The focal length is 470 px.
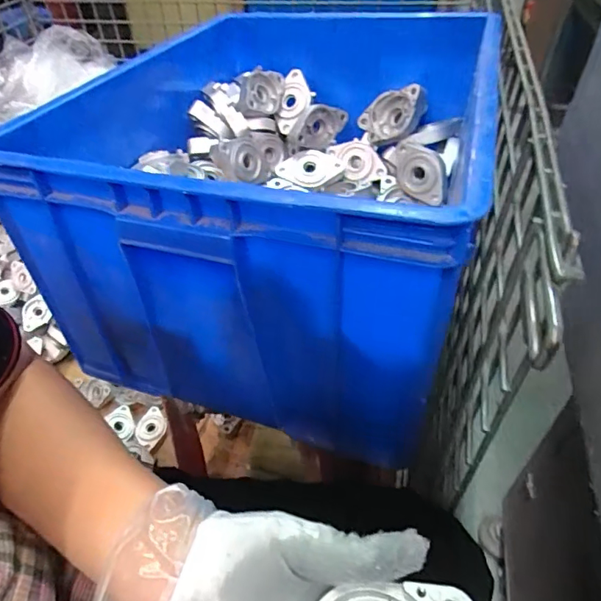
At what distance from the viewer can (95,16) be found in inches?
44.69

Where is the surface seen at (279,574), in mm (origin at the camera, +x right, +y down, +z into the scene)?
(-11, 134, 243)

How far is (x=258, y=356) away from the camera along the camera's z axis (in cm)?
42.4

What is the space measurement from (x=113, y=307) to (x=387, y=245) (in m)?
0.282

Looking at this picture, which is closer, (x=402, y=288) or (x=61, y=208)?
(x=402, y=288)

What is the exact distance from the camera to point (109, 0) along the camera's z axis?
3.612ft

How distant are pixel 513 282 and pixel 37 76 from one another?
124.9 cm

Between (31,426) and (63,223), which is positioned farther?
(63,223)

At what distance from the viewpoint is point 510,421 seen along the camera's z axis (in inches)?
44.96

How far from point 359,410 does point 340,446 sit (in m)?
0.066

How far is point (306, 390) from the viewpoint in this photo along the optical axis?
432 millimetres

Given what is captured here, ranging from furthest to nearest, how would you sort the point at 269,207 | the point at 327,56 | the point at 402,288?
the point at 327,56
the point at 402,288
the point at 269,207

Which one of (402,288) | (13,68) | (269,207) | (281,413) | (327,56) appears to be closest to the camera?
(269,207)

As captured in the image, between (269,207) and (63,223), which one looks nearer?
(269,207)

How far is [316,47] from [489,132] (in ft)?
1.691

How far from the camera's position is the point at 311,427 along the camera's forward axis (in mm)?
468

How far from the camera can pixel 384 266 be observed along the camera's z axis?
314 millimetres

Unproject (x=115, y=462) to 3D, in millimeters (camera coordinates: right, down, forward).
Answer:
(-121, 104, 307)

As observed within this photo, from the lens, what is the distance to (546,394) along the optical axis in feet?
3.529

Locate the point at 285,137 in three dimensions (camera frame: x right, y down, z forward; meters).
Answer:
(-0.025, -0.260, 0.730)

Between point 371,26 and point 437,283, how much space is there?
1.816ft

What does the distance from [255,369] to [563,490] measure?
543 millimetres

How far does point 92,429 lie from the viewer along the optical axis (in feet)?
1.072
